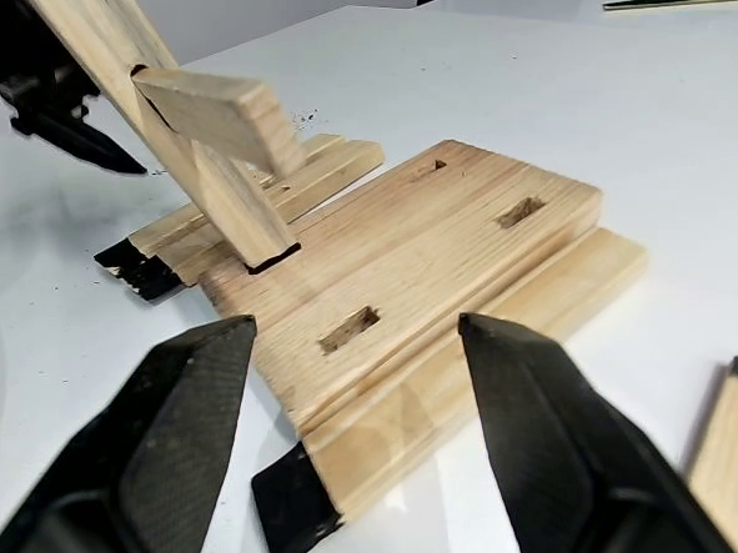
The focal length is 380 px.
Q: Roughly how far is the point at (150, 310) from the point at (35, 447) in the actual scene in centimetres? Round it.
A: 10
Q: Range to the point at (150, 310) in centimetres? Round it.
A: 27
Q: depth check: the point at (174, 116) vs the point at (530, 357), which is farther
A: point at (174, 116)
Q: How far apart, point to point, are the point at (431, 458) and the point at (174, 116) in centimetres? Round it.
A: 18
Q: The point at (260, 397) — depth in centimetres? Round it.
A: 19
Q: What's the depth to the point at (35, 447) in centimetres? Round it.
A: 20
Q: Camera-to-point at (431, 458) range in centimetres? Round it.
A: 16
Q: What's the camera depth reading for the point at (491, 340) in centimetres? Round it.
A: 8
